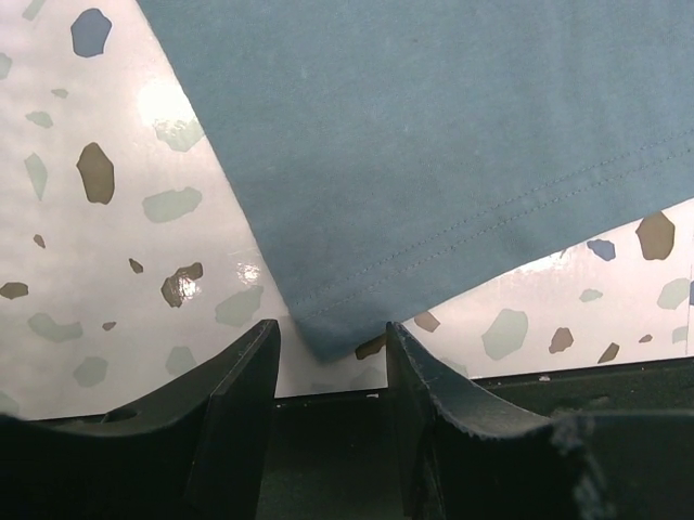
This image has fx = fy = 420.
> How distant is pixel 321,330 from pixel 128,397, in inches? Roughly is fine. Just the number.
3
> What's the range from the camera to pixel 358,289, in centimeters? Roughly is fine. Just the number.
15
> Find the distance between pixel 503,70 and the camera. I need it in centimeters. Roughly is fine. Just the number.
14
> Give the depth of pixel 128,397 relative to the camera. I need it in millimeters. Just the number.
158
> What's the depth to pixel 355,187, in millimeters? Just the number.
148
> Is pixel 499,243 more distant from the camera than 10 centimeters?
yes
